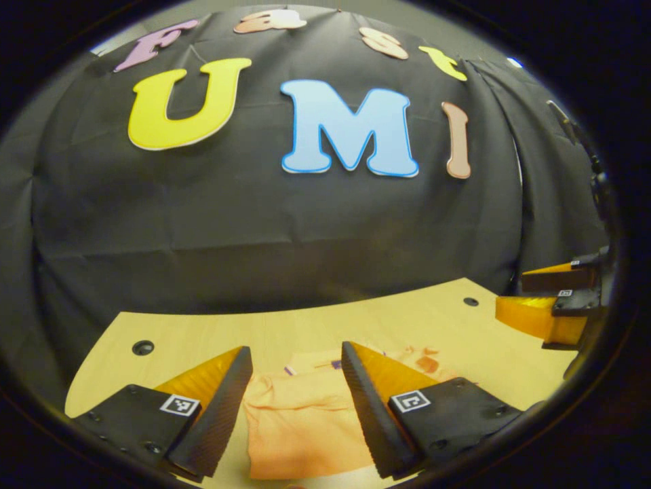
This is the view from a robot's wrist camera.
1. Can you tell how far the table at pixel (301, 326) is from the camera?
About 46.4 cm.
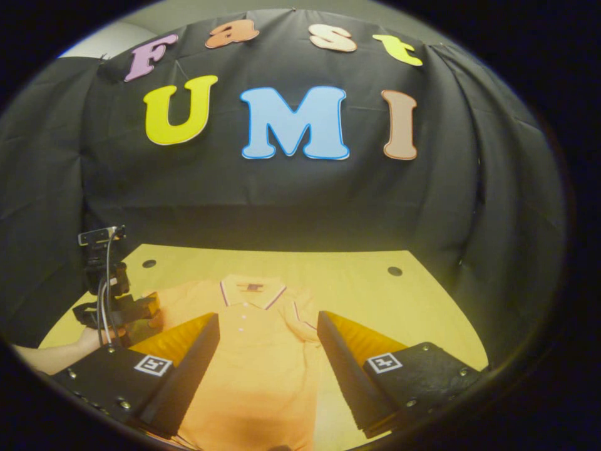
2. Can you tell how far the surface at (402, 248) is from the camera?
About 75.8 cm.
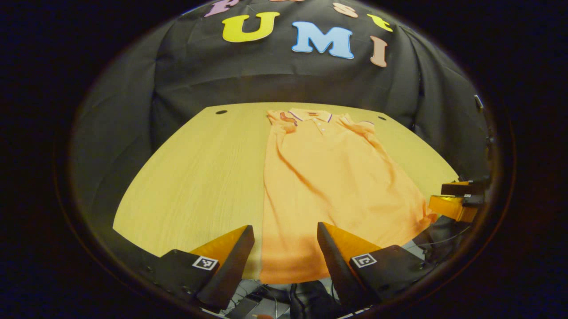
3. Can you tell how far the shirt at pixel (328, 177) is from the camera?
About 27.3 cm.
